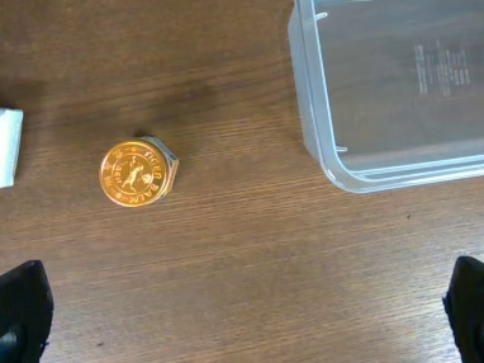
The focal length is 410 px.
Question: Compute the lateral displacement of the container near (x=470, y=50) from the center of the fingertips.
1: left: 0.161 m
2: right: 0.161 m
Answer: 2

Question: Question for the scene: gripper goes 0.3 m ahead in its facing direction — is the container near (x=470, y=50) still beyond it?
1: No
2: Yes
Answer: 1

